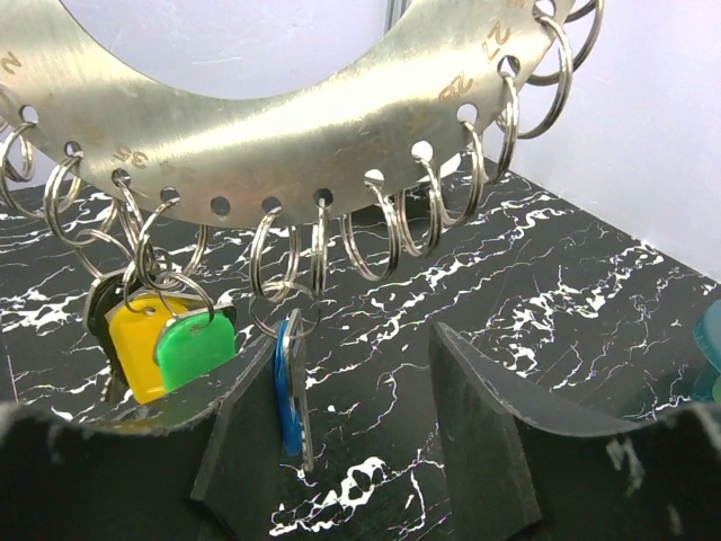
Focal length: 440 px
Input: Quick check: is the hand left or right of the green tag at column 194, row 344 in the frame?
Output: Right.
Input: Sideways direction to move the gripper toward the yellow tag at column 141, row 344?
Output: Left.
